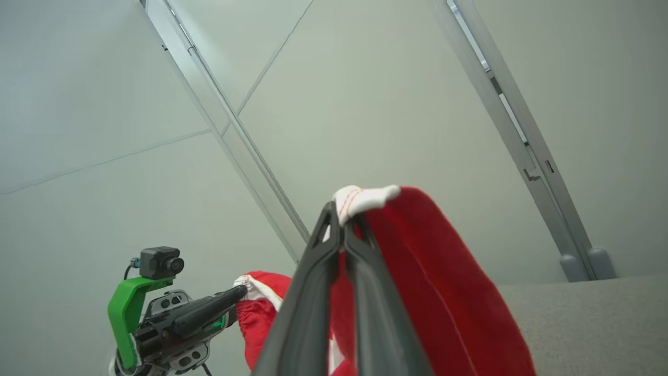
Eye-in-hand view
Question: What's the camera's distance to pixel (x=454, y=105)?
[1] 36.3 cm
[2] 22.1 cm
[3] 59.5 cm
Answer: [3] 59.5 cm

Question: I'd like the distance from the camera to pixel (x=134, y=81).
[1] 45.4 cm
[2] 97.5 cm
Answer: [2] 97.5 cm

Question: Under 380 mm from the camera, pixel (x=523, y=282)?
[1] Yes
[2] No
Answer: [2] No

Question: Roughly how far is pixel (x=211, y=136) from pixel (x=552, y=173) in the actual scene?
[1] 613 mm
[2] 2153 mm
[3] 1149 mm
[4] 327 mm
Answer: [3] 1149 mm

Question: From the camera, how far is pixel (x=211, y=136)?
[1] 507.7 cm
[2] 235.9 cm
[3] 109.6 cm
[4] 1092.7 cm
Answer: [3] 109.6 cm

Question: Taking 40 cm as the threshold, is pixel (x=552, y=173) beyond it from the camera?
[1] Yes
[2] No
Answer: [1] Yes

